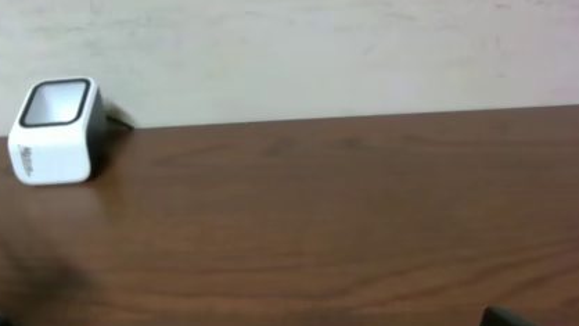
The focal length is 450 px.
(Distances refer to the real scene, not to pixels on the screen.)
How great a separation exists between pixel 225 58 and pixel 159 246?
0.917 ft

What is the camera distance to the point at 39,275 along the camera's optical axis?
34.4 centimetres

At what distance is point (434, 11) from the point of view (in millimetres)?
562

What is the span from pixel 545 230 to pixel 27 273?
1.420 feet

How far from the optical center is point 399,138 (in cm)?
55.6

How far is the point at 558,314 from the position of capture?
0.312 metres

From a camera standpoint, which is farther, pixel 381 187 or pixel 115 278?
pixel 381 187

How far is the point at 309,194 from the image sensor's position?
0.449 meters

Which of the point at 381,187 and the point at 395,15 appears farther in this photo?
the point at 395,15

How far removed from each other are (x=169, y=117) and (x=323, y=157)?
22.3cm

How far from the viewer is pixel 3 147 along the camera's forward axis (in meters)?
0.560

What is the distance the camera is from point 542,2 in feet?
1.860

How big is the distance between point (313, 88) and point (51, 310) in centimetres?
40.6

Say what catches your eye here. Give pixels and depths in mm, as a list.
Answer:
- scanner (54, 128): 443 mm

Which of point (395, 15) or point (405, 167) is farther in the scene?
point (395, 15)

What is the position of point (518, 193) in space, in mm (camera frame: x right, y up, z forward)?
(214, -30, 446)

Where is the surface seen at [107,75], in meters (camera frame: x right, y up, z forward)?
(-0.235, 0.113, 0.566)

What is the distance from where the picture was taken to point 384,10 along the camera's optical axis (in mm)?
556
